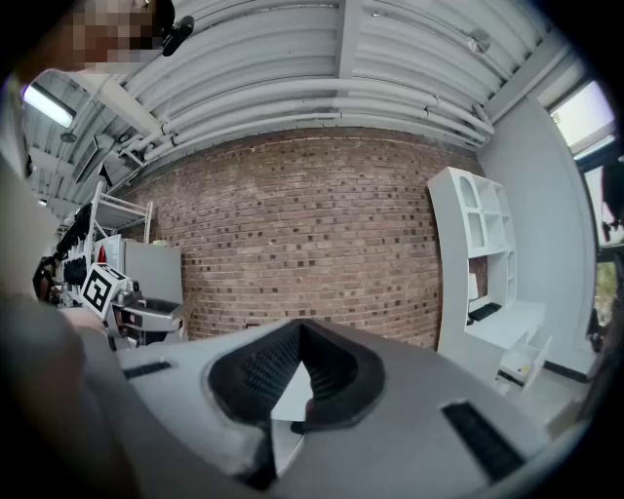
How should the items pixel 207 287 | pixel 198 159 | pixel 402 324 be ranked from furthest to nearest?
pixel 198 159 → pixel 207 287 → pixel 402 324

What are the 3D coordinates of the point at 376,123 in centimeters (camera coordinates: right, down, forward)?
(66.0, -117.9, 105.3)

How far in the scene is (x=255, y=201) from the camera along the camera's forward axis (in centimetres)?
106.9

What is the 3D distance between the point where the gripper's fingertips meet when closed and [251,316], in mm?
1082

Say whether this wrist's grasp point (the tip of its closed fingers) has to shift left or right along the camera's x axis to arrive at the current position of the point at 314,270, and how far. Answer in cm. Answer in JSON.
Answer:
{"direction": "right", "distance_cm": 6.4}

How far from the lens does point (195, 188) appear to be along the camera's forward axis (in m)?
1.109

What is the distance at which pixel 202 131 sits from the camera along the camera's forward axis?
3.042ft

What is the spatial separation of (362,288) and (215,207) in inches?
51.33

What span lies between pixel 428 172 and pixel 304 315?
1.632 metres

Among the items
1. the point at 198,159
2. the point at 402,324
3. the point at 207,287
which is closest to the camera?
the point at 402,324

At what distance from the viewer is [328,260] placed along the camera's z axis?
1014 mm

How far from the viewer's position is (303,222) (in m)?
1.041

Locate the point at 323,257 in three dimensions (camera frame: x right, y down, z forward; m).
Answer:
(0.118, 0.060, 1.017)

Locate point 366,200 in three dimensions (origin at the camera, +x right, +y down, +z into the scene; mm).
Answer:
(450, -369, 1034)

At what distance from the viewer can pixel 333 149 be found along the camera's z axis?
3.543 ft

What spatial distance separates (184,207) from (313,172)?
118.6 centimetres

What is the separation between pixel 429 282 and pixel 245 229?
1502mm

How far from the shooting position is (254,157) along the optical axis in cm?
110.4

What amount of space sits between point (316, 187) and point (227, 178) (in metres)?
0.755

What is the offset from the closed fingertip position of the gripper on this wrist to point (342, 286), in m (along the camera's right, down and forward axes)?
(0.261, 0.204, 0.890)

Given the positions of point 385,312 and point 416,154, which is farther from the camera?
point 416,154

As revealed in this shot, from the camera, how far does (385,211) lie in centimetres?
102.2

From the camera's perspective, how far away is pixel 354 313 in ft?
3.206

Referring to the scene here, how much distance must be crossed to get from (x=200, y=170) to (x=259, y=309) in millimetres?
1369

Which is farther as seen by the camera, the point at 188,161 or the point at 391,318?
the point at 188,161

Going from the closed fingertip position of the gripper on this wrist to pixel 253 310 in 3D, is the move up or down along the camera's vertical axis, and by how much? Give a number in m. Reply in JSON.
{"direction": "down", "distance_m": 0.399}

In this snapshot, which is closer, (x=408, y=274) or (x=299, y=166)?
(x=408, y=274)
